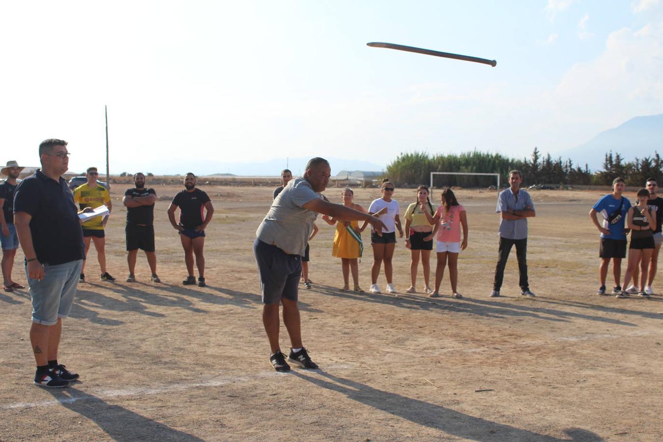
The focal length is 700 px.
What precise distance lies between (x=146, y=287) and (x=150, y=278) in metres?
0.96

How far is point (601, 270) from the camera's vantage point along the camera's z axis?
37.3ft

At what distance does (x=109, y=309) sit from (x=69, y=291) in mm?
3729

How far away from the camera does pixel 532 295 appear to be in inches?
436

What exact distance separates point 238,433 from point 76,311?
535 centimetres

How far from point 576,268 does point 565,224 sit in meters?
13.7

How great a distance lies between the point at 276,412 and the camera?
203 inches

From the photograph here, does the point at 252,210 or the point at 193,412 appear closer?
the point at 193,412

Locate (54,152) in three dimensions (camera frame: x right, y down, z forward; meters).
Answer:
(-2.29, -0.56, 5.78)

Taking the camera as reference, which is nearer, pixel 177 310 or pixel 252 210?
pixel 177 310

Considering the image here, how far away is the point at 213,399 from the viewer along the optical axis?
5.47 m

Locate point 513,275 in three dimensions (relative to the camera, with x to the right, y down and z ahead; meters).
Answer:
(3.51, 1.05, 13.45)

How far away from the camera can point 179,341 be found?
7637mm

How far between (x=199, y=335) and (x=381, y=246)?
13.9 feet

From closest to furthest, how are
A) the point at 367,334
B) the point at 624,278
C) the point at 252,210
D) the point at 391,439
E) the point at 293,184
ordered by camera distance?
the point at 391,439, the point at 293,184, the point at 367,334, the point at 624,278, the point at 252,210

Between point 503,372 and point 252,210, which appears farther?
point 252,210

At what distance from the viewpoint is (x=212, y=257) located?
15.9 metres

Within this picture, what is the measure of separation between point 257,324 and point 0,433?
13.8ft

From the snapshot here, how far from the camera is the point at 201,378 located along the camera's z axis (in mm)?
6070

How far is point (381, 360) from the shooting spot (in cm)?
691

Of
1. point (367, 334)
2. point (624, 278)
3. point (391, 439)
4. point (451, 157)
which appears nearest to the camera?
point (391, 439)

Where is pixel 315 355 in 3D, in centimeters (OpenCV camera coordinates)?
(-16, 137, 712)

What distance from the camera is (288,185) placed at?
6.22 metres
